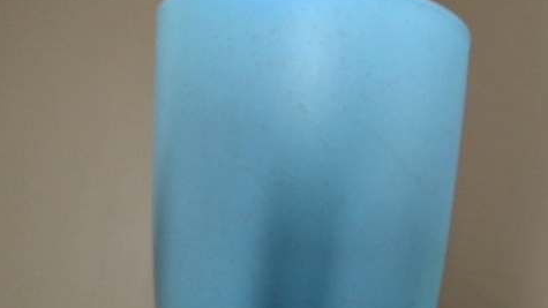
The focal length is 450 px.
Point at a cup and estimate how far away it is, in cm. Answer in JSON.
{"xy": [312, 216], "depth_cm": 8.0}
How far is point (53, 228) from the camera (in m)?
0.32
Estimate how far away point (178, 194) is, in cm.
8.5
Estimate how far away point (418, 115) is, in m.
0.09
